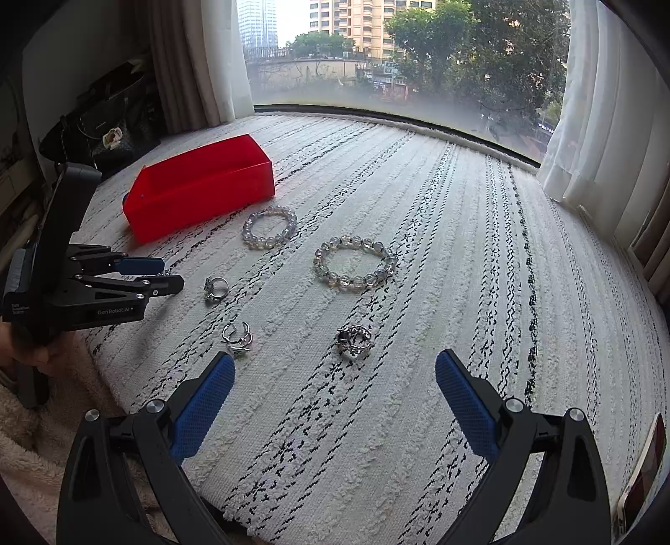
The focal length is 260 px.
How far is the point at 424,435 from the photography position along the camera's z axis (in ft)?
0.456

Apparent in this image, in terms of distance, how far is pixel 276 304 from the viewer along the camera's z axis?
21.2cm

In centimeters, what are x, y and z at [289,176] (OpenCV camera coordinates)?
(-6.7, -15.9, 37.2)

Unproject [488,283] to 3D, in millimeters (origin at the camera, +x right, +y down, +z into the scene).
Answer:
(157, 4, 228)

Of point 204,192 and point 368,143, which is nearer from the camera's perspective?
point 204,192

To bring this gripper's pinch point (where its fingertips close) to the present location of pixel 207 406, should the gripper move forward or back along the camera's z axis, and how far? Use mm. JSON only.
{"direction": "back", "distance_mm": 51}

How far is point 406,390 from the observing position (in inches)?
6.39

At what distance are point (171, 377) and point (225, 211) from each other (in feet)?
0.716

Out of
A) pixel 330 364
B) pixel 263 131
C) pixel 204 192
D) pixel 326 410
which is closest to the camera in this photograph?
pixel 326 410

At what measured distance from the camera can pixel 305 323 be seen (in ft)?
0.653

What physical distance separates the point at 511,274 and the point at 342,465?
0.818 ft

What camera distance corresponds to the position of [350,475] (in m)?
0.123

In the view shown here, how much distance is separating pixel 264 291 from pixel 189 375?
0.324ft

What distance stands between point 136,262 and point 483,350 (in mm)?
328

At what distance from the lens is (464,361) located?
0.571 feet

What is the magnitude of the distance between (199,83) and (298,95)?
33.1cm

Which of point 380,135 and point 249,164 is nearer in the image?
point 249,164

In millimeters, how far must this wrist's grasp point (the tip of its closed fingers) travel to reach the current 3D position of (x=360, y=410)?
58

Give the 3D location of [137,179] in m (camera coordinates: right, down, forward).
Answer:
(-0.297, -0.153, 0.288)

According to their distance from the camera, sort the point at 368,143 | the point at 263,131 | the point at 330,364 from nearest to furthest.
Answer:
the point at 330,364 < the point at 368,143 < the point at 263,131

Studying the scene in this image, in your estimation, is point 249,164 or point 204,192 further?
point 249,164

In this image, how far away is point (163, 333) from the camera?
188 mm

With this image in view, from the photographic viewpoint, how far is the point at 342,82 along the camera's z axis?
1.916ft

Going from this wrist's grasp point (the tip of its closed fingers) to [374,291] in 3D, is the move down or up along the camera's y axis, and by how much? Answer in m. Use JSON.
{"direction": "up", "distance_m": 0.026}

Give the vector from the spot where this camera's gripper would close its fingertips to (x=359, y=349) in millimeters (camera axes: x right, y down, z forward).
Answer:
(18, 12, 46)

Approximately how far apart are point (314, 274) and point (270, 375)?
0.100 metres

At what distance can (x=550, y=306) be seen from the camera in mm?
204
